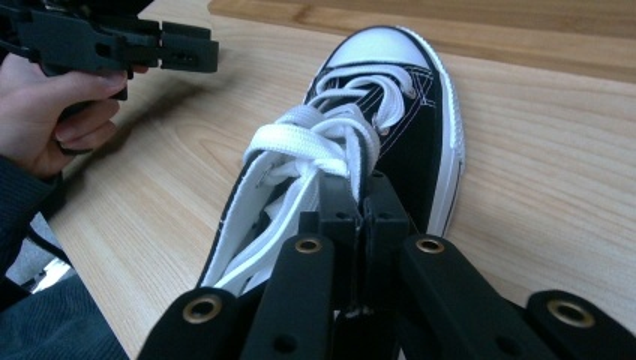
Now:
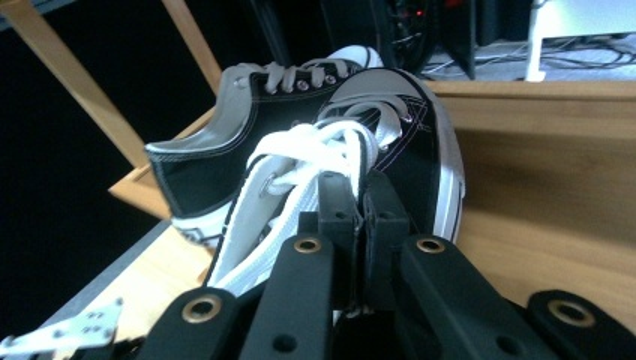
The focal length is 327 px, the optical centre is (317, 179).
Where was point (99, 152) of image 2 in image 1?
out of view
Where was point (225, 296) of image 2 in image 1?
on the gripper
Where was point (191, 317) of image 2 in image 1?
on the gripper
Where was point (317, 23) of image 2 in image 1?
out of view
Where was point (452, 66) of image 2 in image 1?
out of view
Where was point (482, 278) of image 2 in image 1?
on the gripper
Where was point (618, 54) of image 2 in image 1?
out of view
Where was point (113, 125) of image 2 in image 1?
out of view
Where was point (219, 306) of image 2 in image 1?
on the gripper
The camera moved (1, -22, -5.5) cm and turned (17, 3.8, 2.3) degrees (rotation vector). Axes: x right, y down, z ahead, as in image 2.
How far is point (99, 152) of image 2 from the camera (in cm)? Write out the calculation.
Same point in image 1: out of view, so can't triangulate
Depth by eye ≈ 105.2 cm
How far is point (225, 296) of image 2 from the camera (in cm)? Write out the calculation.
Same point in image 1: it moves with the camera, so can't triangulate
Depth by eye ≈ 6.1 cm
